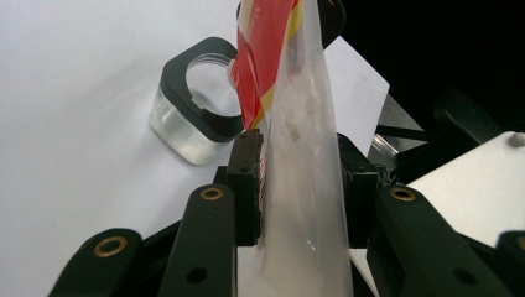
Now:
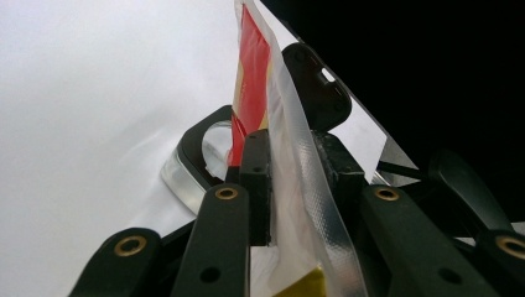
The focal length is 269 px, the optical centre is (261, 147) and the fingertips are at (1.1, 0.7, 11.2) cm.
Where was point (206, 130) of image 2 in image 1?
[189, 63]
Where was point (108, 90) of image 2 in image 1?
[85, 39]
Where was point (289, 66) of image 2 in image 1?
out of view
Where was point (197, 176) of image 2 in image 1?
[184, 110]
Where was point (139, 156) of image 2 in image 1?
[125, 107]
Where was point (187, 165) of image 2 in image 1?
[173, 99]
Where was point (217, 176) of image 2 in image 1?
[206, 108]
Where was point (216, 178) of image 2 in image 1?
[204, 110]
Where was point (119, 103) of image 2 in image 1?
[98, 52]
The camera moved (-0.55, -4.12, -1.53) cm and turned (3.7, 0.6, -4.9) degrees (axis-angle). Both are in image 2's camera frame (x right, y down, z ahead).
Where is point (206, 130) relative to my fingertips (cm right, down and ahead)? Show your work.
Match in image 1: (189, 63)
Lens distortion: small
Without the rotation = (189, 63) rotated by (-3.7, -0.6, 4.9) degrees = (194, 76)
Parallax in y = 76 − 130 = -54 px
Pixels from centre = 76 − 147 = -71 px
Depth = (focal length × move down − pixels from centre × move ahead) ÷ parallax = (269 × (-4.12) − (-71) × (-1.53)) ÷ (-54) = (-1108.28 − 108.63) ÷ (-54) = -1216.91 ÷ (-54) = 22.5 cm
Right of the camera = (x − centre x) × depth ÷ focal length = (206 − 261) × 22.5 ÷ 269 = -4.6 cm
Down from the camera = (y − centre y) × depth ÷ focal length = (130 − 147) × 22.5 ÷ 269 = -1.4 cm
From the fingertips = (right, down, depth) − fingertips = (-4.6, -1.4, 22.5) − (1.1, 0.7, 11.2) = (-5.7, -2.1, 11.3) cm
If I closed now, would that point be between the fingertips? no
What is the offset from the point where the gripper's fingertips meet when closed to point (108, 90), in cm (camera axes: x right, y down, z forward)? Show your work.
Match in image 1: (85, 39)
Lens distortion: small
Without the rotation = (85, 39) rotated by (-3.7, -0.6, 4.9) degrees = (94, 44)
Parallax in y = 44 − 90 = -46 px
Pixels from centre = 44 − 147 = -103 px
Depth = (focal length × move down − pixels from centre × move ahead) ÷ parallax = (269 × (-4.12) − (-103) × (-1.53)) ÷ (-46) = (-1108.28 − 157.59) ÷ (-46) = -1265.87 ÷ (-46) = 27.5 cm
Right of the camera = (x − centre x) × depth ÷ focal length = (108 − 261) × 27.5 ÷ 269 = -15.6 cm
Down from the camera = (y − centre y) × depth ÷ focal length = (90 − 147) × 27.5 ÷ 269 = -5.8 cm
From the fingertips = (right, down, depth) − fingertips = (-15.6, -5.8, 27.5) − (1.1, 0.7, 11.2) = (-16.7, -6.5, 16.3) cm
If I closed now, would that point be between the fingertips? no
